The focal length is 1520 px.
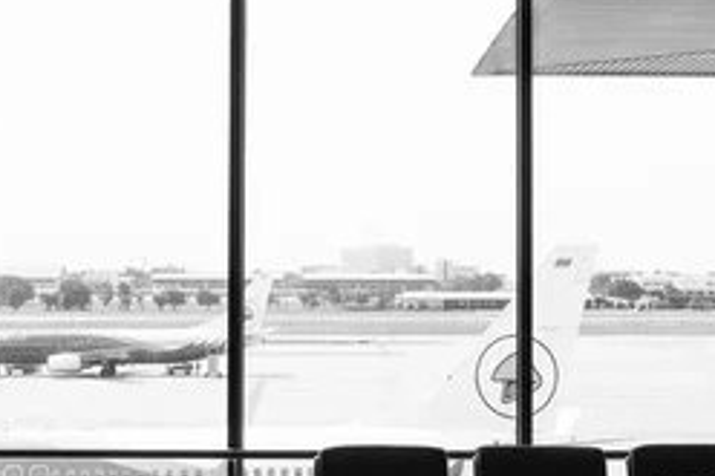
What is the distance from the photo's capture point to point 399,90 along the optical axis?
7219 mm

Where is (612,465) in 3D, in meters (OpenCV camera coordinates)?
(1.18, 1.05, 7.05)

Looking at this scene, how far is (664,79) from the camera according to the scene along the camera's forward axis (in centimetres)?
742

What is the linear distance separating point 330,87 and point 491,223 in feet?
3.30

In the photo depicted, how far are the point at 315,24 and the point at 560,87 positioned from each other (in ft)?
3.98

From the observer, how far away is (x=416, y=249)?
7.26 meters

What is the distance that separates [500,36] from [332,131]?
923 mm

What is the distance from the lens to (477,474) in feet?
21.6

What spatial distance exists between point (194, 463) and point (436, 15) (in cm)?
240

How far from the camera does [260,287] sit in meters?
7.25

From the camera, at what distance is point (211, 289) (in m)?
7.25

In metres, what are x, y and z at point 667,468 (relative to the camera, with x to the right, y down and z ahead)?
(1.36, 1.01, 6.71)

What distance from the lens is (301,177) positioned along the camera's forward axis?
724 cm

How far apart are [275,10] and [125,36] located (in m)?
0.72

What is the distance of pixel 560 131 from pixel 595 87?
269 mm

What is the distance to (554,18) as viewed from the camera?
24.1ft

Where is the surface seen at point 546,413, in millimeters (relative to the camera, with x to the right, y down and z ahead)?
(903, 839, 7304)

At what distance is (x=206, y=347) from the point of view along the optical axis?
724 centimetres
